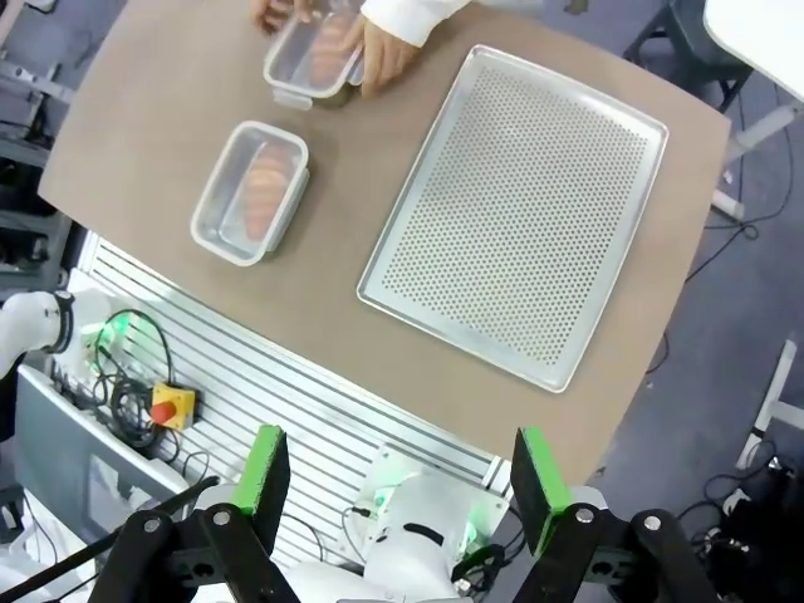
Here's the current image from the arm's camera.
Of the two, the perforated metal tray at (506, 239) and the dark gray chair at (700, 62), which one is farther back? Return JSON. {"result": "dark gray chair"}
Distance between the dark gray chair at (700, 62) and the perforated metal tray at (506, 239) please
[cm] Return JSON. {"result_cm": 97.5}
